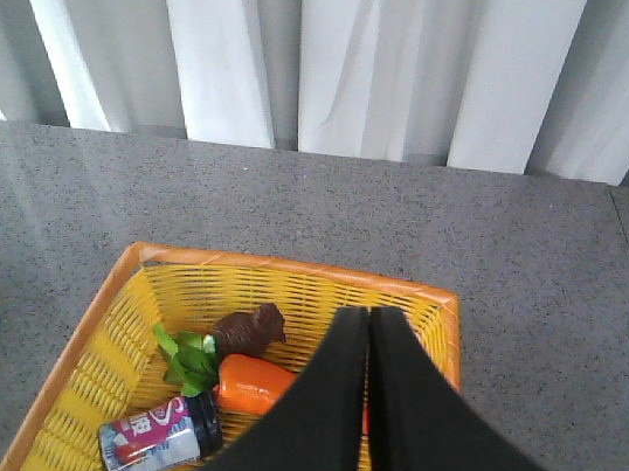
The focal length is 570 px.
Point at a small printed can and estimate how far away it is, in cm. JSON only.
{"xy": [142, 444], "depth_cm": 40.1}
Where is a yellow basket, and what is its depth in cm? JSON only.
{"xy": [105, 376], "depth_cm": 44.2}
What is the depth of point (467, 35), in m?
0.598
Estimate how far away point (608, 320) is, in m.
0.577
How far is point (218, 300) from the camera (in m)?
0.503
